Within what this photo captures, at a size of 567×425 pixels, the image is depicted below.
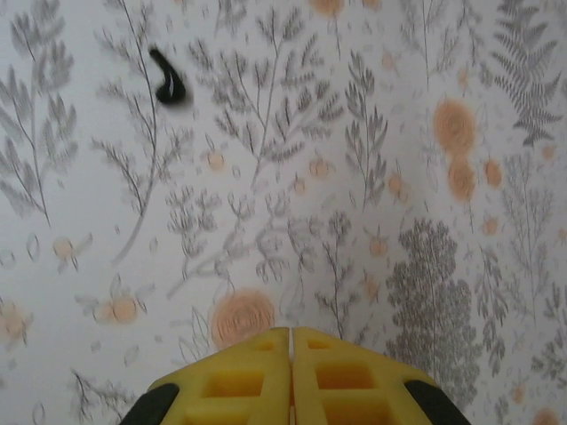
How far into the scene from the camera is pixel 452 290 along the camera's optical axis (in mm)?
269

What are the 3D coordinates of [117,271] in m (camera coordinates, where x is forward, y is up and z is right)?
(0.179, -0.030, -0.085)

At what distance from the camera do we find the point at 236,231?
0.669 feet

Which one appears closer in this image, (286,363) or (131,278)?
(286,363)

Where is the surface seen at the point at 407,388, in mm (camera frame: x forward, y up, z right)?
(61, -31, 22)

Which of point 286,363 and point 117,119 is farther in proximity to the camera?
point 117,119

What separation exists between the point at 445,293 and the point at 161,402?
25.5cm

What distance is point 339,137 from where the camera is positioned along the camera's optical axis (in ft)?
0.766

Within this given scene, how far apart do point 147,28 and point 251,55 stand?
6.0 cm

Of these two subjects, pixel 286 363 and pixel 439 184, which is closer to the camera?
pixel 286 363

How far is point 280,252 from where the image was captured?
21.4cm

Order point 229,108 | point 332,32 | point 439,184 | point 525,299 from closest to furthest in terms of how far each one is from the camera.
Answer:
point 229,108, point 332,32, point 439,184, point 525,299

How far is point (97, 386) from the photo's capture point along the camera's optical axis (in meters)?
0.173

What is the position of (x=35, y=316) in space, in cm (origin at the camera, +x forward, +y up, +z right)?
(16.4, -5.0, -11.8)

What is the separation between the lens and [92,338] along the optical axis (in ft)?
0.568

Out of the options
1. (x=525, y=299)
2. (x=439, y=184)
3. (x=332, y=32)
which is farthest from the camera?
(x=525, y=299)

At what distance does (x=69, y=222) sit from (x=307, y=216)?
0.132m

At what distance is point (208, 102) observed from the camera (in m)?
0.200

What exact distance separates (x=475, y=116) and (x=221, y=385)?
299 mm

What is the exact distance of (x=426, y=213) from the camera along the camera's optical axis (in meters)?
0.261

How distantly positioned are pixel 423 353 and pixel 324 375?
8.62 inches

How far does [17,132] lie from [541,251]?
400mm

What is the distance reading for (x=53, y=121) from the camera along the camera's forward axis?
0.170 meters
